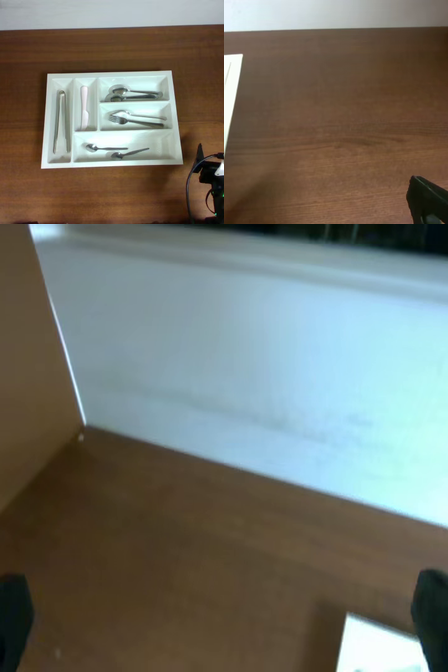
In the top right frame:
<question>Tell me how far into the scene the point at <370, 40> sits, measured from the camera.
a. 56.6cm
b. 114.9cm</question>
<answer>a</answer>
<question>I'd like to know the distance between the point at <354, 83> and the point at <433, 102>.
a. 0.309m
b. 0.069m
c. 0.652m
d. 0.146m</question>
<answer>d</answer>
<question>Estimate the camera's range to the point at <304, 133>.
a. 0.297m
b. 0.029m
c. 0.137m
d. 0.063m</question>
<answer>a</answer>
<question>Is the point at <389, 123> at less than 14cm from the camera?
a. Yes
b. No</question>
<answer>b</answer>
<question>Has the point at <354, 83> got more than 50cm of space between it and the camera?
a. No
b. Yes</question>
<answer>a</answer>
